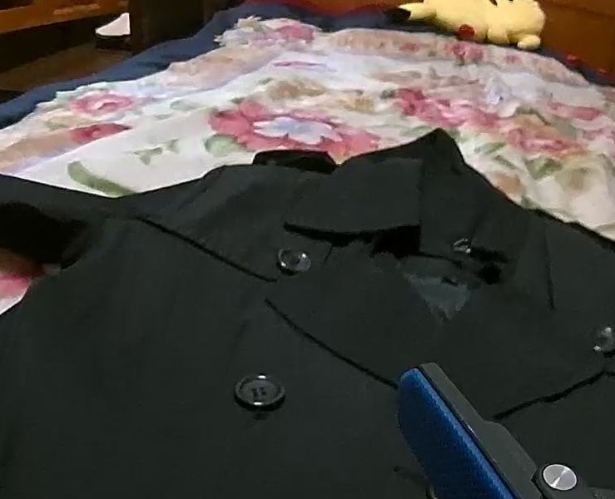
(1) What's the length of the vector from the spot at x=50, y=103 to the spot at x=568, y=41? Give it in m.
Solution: My estimate is 1.574 meters.
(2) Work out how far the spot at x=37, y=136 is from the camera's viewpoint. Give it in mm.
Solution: It's roughly 535 millimeters from the lens.
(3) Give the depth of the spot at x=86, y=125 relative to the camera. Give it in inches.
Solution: About 23.0 inches from the camera.
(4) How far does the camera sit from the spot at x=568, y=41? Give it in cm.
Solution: Roughly 153.6 centimeters.
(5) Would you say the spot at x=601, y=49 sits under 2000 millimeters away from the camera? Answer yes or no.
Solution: Yes
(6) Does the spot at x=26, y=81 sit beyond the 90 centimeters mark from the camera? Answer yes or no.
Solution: Yes
